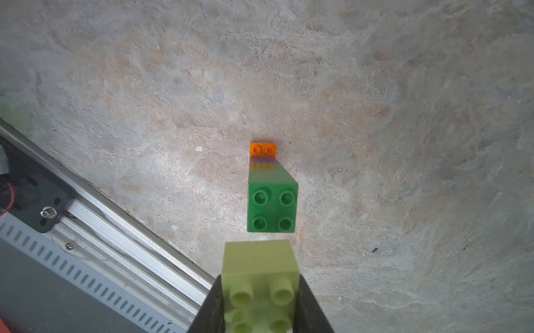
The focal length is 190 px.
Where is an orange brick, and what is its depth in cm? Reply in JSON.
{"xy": [260, 149], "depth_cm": 23.5}
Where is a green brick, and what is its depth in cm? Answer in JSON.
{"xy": [260, 274], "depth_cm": 7.4}
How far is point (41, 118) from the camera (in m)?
0.228
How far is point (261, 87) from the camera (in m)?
0.230
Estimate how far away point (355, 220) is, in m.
0.272
